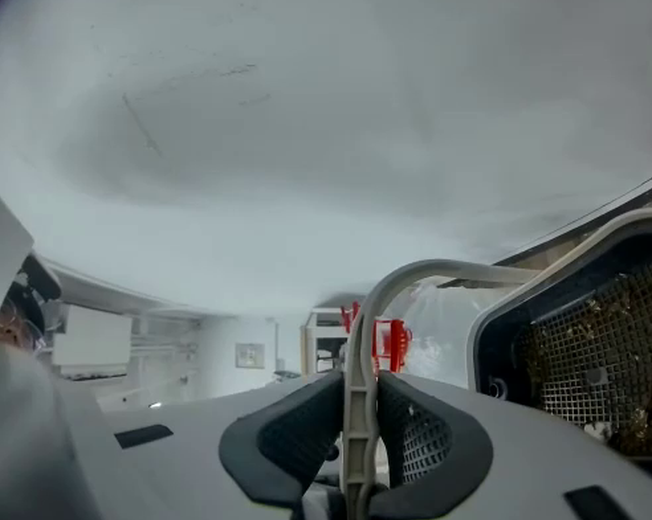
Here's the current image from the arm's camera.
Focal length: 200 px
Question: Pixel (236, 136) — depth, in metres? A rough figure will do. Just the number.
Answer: 0.19

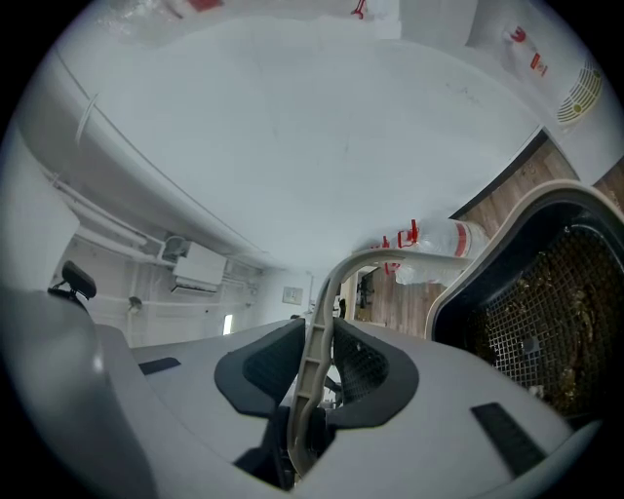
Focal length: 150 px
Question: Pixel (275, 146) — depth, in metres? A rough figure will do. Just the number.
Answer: 0.46

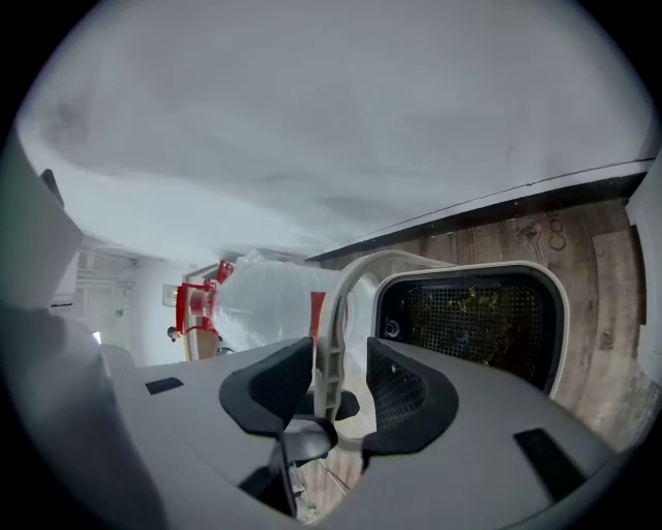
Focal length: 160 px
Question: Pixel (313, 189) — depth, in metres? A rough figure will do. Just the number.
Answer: 0.26

